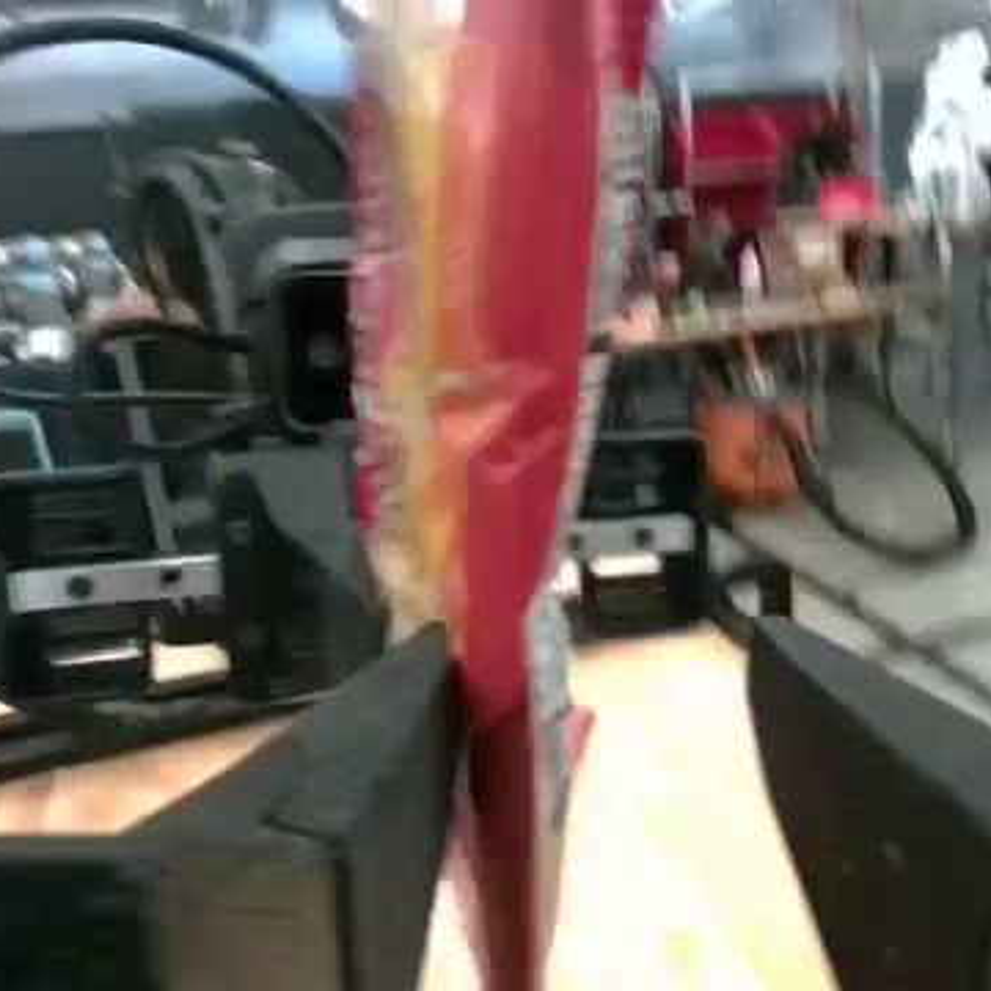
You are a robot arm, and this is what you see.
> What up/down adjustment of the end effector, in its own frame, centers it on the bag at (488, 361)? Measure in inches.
1.5 inches up
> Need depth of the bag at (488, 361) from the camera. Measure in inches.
3.5 inches
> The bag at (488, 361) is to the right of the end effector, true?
No
